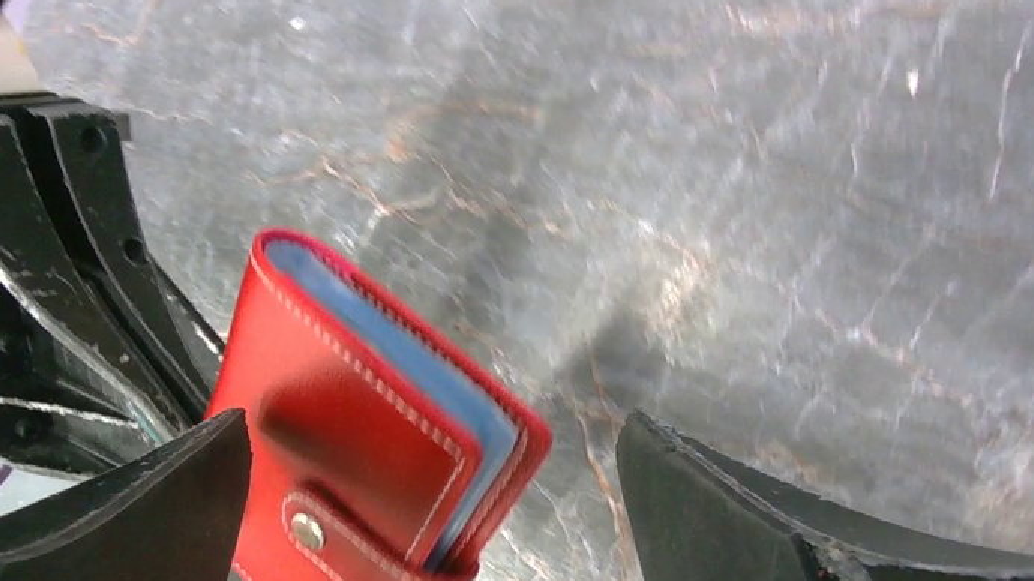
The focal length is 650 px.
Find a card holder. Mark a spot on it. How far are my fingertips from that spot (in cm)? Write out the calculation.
Where the fingertips would meet: at (432, 420), depth ≈ 15.0 cm
Card holder: at (362, 466), depth ≈ 14.0 cm
Forward = object depth - fingertip depth = 14.0 - 15.0 = -1.0 cm
Right of the fingertips ≈ -1.5 cm
Down from the fingertips ≈ 0.9 cm
Distance = √(forward² + right² + down²) = √((-1.0)² + (-1.5)² + 0.9²) = 2.0 cm
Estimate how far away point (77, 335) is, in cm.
16.9
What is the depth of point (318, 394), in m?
0.140
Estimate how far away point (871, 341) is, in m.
0.171
